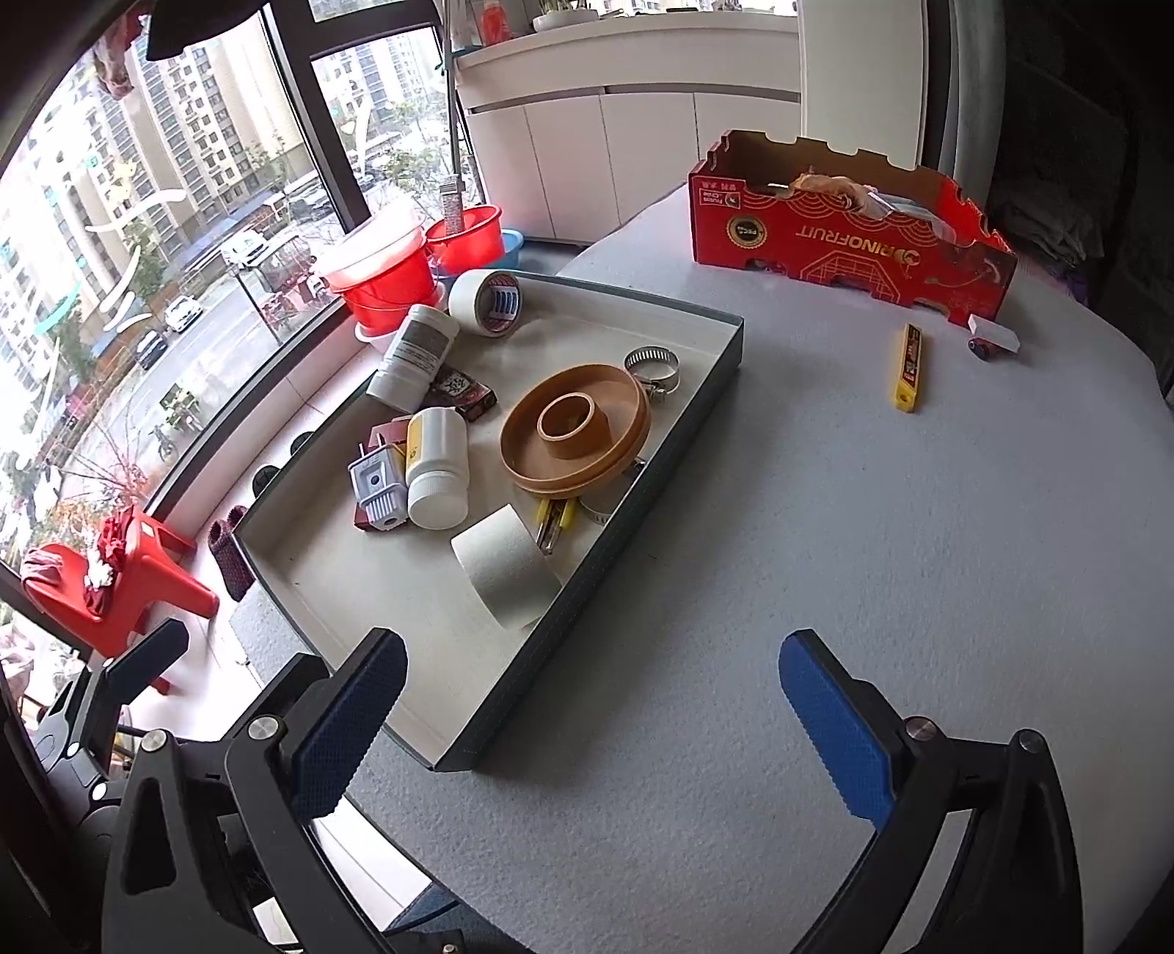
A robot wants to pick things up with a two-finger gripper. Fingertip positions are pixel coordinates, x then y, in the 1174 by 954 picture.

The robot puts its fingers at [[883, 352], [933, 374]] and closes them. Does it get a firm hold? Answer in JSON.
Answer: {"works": true}

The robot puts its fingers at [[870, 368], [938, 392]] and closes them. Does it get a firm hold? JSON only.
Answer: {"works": true}

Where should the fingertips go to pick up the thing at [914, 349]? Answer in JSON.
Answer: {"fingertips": [[886, 356], [930, 376]]}

